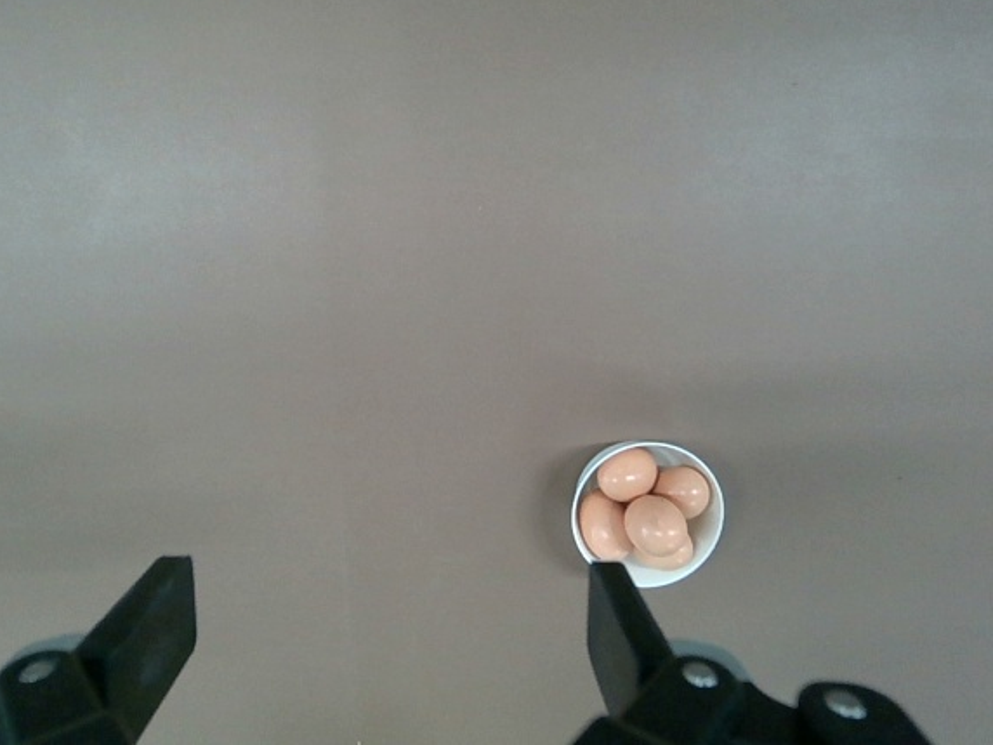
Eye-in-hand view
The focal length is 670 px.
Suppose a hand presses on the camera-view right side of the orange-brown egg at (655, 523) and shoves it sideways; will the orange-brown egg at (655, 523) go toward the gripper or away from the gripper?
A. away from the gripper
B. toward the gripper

B. toward the gripper

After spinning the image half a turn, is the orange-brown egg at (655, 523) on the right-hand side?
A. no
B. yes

A. no

